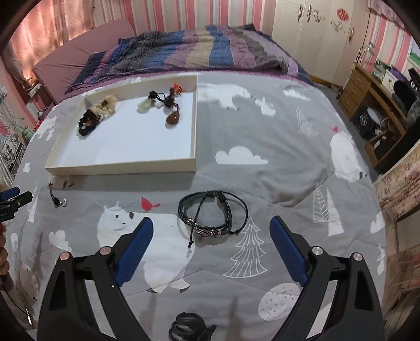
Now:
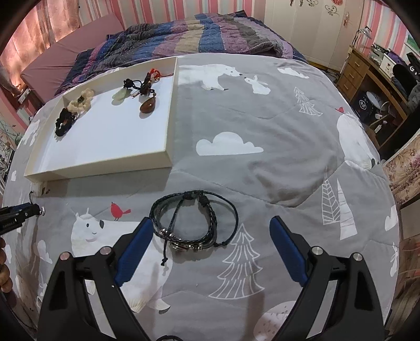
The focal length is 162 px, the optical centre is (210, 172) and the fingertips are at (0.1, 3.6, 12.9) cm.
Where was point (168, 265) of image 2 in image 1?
[191, 249]
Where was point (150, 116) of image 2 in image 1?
[175, 128]
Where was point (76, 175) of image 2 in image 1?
[103, 172]
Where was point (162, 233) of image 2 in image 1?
[189, 221]
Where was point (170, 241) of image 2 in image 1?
[196, 227]
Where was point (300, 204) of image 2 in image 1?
[295, 205]
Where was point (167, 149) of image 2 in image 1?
[196, 157]
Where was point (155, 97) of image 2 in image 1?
[179, 110]
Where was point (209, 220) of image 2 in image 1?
[226, 213]
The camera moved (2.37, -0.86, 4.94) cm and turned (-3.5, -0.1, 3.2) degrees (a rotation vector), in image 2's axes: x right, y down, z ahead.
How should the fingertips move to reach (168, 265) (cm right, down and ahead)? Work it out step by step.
In image 1: (191, 249)
Lens distortion: too large to triangulate
Estimated depth ≈ 13.7 cm
Right of the camera ≈ -4.1 cm
Down from the camera ≈ 9.2 cm
Offset = (right, down, depth) - fingertips = (-4.1, 9.2, 13.7) - (0.1, 3.6, 12.9) = (-4.2, 5.6, 0.8) cm
Is that point where the fingertips would close? no
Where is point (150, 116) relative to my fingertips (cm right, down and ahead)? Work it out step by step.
In image 1: (175, 128)
Lens distortion: too large to triangulate
Estimated depth ≈ 22.4 cm
Right of the camera ≈ -9.2 cm
Down from the camera ≈ -8.4 cm
Offset = (right, down, depth) - fingertips = (-9.2, -8.4, 22.4) - (0.1, 3.6, 12.9) = (-9.3, -12.0, 9.5) cm
Is that point where the fingertips would close? no
